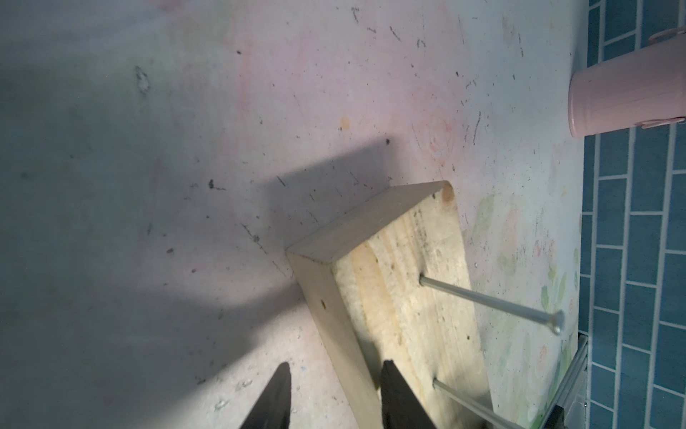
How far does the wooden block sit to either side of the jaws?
0.008m right, roughly.
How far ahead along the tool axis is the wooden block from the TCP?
Around 0.009m forward.
